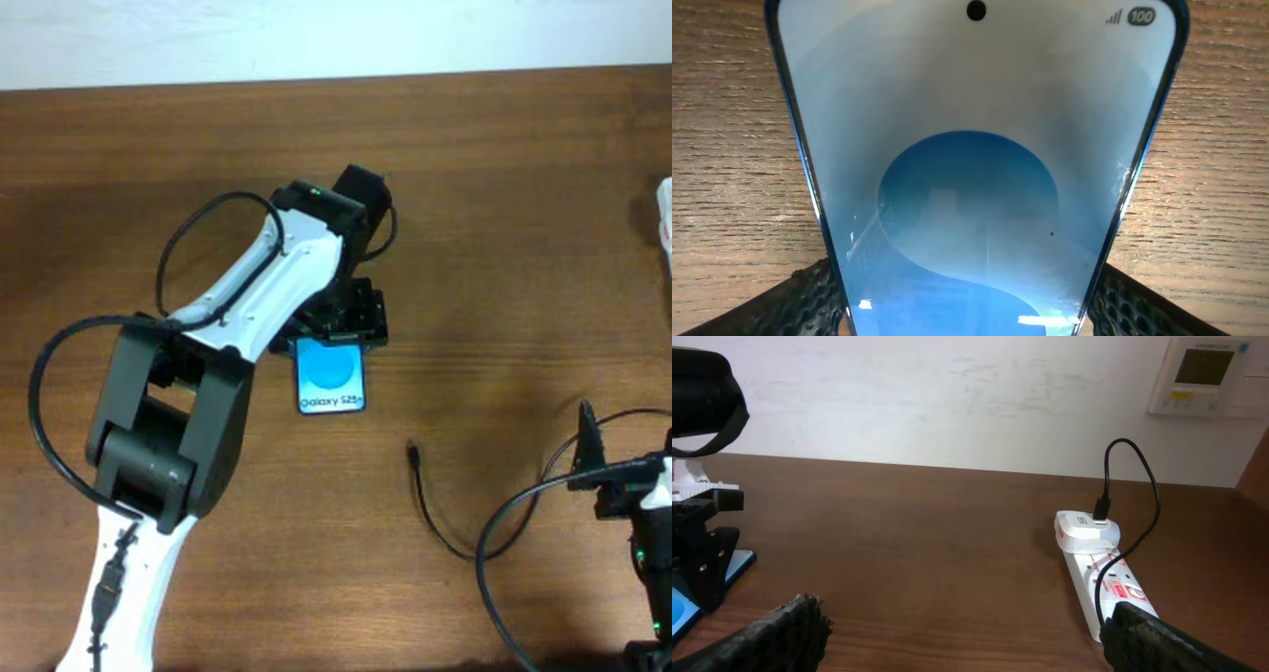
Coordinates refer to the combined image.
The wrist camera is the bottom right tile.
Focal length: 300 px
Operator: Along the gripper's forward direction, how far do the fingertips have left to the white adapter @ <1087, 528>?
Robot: ~23.5 centimeters
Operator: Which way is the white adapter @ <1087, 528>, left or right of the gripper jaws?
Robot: right
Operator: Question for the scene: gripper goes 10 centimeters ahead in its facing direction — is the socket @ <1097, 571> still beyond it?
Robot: yes
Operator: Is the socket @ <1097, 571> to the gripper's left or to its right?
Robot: right
